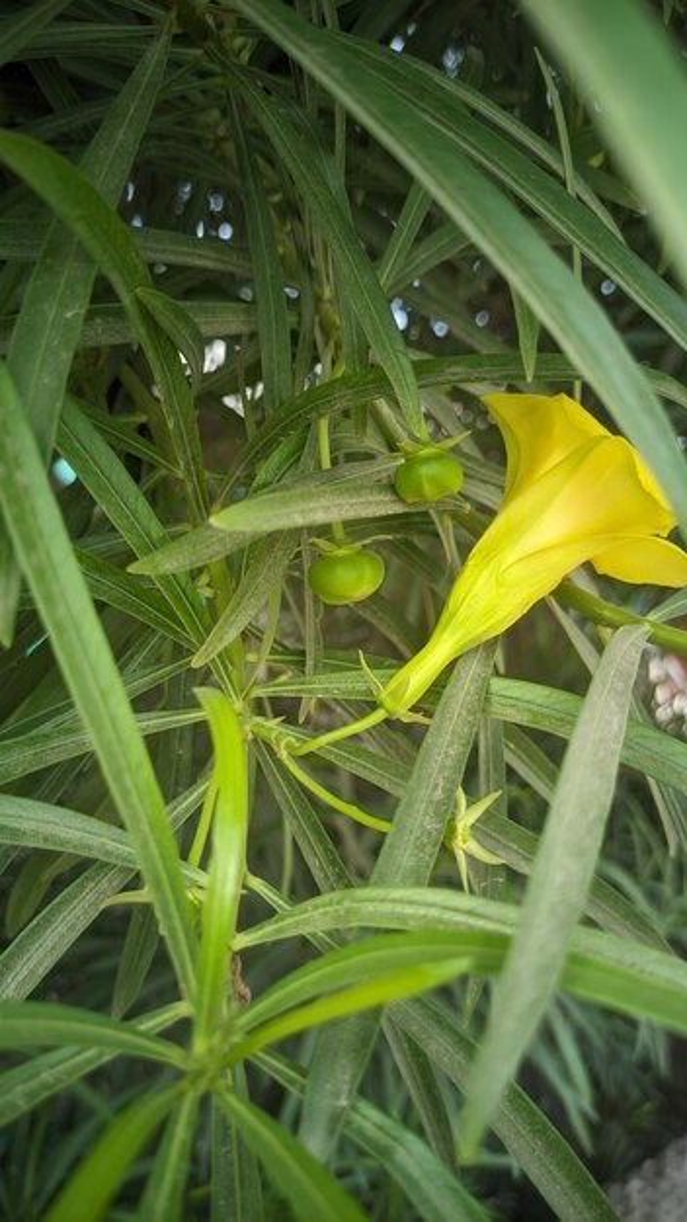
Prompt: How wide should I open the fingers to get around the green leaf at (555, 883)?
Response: roughly 0.010 m

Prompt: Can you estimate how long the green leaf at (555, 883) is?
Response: It's about 0.095 m long.

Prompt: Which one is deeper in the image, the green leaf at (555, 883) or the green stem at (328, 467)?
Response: Probably the green stem.

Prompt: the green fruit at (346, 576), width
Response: 0.017 m or so.

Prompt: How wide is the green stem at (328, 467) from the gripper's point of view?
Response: 0.002 m wide.

